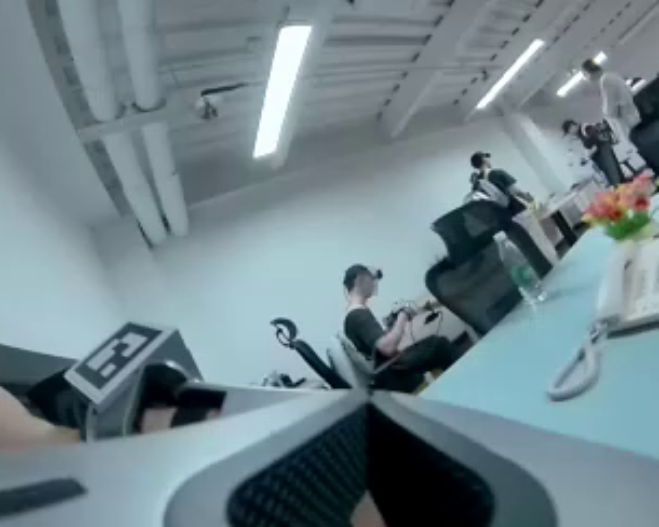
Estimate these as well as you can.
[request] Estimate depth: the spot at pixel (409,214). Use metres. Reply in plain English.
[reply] The spot at pixel (409,214) appears at a camera distance of 3.63 m.
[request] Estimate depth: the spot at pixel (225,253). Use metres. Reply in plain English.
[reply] The spot at pixel (225,253) appears at a camera distance of 3.08 m.
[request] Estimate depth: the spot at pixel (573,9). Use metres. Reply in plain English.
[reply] The spot at pixel (573,9) appears at a camera distance of 3.04 m.
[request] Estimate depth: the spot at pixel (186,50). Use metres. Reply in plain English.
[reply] The spot at pixel (186,50) appears at a camera distance of 1.91 m.
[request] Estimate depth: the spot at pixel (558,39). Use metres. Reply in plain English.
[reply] The spot at pixel (558,39) appears at a camera distance of 3.60 m.
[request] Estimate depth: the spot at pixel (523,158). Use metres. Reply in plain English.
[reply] The spot at pixel (523,158) appears at a camera distance of 4.39 m.
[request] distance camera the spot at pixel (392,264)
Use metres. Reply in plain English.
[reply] The spot at pixel (392,264) sits 3.42 m from the camera.
